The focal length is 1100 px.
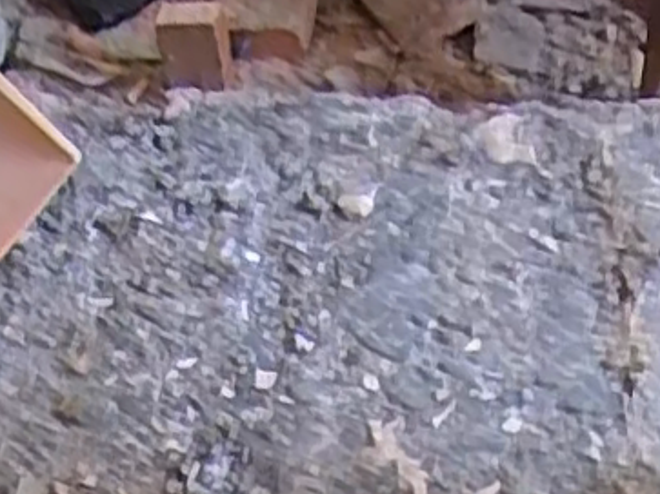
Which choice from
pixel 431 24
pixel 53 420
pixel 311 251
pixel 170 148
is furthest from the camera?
pixel 431 24

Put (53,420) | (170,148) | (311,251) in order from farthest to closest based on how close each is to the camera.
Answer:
1. (170,148)
2. (311,251)
3. (53,420)

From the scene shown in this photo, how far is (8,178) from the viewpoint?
30.42 inches

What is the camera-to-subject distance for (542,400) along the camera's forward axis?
25.65 inches

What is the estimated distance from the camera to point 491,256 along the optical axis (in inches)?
28.47

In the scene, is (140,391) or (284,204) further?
(284,204)

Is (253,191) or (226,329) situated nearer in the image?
(226,329)

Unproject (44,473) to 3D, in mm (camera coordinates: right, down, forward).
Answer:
(-168, 133, 642)

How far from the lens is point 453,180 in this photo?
29.95 inches

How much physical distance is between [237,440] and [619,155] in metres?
0.337

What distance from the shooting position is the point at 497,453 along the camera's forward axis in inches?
24.88

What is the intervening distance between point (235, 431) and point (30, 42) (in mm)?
504

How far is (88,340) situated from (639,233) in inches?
14.36

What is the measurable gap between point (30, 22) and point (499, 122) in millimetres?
464

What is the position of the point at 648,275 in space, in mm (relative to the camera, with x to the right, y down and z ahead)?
(202, 18, 706)

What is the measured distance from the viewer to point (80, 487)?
0.633 meters

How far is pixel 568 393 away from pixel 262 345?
0.189 meters

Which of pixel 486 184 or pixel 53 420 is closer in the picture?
pixel 53 420

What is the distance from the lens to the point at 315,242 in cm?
74.4

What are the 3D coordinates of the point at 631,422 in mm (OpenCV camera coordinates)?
(174, 101, 638)

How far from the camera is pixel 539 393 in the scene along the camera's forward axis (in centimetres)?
65.5

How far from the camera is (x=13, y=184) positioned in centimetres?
77.0
